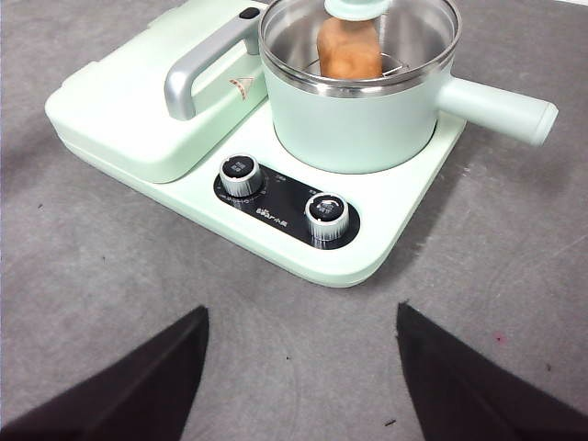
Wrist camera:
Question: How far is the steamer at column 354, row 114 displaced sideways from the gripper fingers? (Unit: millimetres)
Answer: 38 to the right

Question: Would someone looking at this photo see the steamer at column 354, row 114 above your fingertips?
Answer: yes

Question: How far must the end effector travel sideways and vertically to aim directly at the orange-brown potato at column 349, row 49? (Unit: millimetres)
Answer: 37 to the right / 78 up

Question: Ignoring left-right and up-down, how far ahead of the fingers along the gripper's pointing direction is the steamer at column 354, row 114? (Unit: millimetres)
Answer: 206

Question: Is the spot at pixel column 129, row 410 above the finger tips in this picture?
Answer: no

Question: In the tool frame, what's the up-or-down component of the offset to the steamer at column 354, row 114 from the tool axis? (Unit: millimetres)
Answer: 34 up

